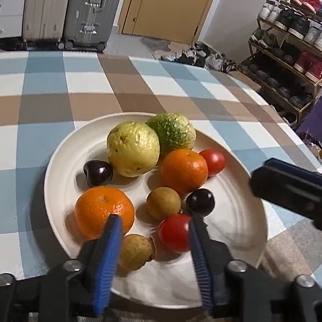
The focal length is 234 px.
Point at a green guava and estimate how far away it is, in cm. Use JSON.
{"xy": [173, 130], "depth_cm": 24.7}
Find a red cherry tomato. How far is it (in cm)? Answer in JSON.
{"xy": [175, 232], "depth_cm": 18.1}
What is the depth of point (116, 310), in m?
0.15
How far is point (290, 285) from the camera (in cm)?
6.4
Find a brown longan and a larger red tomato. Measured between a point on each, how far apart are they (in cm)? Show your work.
Brown longan: at (135, 251), depth ≈ 15.6 cm
Larger red tomato: at (214, 161), depth ≈ 26.4 cm
Offset in the image plane ≈ 10.5 cm
Depth offset = 26.4 − 15.6 = 10.8 cm
Total distance = √(offset in the image plane² + depth offset²) = √(10.5² + 10.8²) = 15.1 cm
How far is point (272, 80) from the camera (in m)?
1.63
